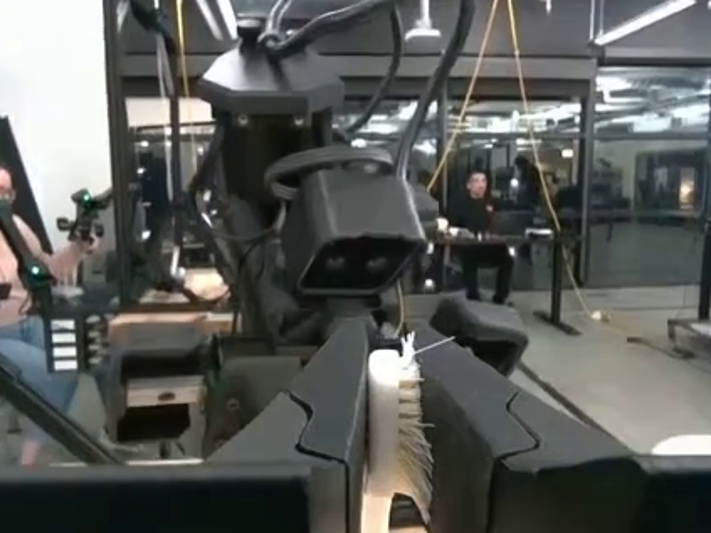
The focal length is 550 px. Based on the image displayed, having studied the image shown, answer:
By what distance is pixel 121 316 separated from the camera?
1.643 meters

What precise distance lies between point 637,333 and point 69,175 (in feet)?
14.064

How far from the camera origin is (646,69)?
15.828 ft

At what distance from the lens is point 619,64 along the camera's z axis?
481.3 centimetres

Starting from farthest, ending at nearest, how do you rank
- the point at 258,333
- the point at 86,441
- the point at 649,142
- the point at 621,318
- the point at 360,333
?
the point at 649,142, the point at 621,318, the point at 86,441, the point at 258,333, the point at 360,333

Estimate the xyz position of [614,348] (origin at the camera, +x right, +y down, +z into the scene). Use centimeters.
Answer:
(179.0, 56.7, 381.5)

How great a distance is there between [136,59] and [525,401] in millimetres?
4368

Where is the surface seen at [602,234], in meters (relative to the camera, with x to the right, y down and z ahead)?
(2.268, -0.297, 5.048)

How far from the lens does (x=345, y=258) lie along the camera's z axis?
0.210 meters

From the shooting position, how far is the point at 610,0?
467.9 cm

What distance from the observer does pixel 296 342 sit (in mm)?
226

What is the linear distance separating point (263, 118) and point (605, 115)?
5.328 metres

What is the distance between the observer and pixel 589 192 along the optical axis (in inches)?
196.45

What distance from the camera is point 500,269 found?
14.867 ft

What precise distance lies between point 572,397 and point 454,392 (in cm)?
325.2

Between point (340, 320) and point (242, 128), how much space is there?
96mm

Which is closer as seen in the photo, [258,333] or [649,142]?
[258,333]

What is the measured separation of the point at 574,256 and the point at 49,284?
14.825 feet

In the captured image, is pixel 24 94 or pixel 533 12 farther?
pixel 533 12

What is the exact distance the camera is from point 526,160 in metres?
4.904

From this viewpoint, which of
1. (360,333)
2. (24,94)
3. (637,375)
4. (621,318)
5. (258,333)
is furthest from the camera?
(621,318)

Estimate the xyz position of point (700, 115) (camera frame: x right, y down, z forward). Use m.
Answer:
(3.082, -1.356, 4.887)

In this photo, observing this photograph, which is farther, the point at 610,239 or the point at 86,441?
the point at 610,239
